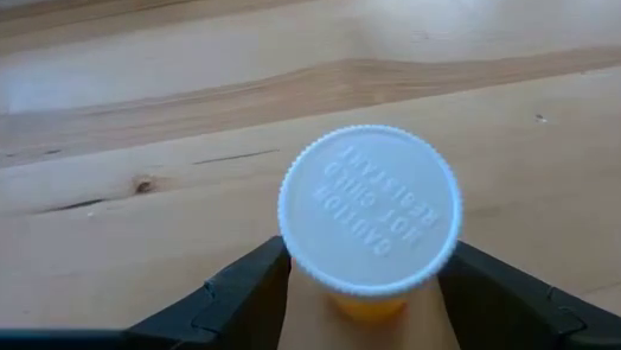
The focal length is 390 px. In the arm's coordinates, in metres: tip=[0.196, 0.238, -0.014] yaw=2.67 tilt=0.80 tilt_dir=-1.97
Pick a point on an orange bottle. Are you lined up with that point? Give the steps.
Orange bottle: at (370, 215)
Going straight down, the gripper lands at: (372, 256)
Error right in the picture: about -0.001 m
Error up in the picture: about -0.011 m (measured parallel to the ground, though from here the point appears above the landing spot)
Picture right, in the arm's axes = (cos(yaw), sin(yaw)) = (cos(2.67), sin(2.67)) = (-0.891, 0.454)
Picture up, in the arm's axes = (-sin(yaw), cos(yaw)) = (-0.454, -0.891)
Move = error right * picture right + error up * picture up = -0.001 * (-0.891, 0.454) + (-0.011) * (-0.454, -0.891) = (0.006, 0.009) m
New position = tip + move = (0.196, 0.238) + (0.006, 0.009) = (0.202, 0.247) m
Distance to move = sqrt(0.006^2 + 0.009^2) = 0.011 m
Lined up (within 0.02 m)? 0.011 < 0.02, so yes
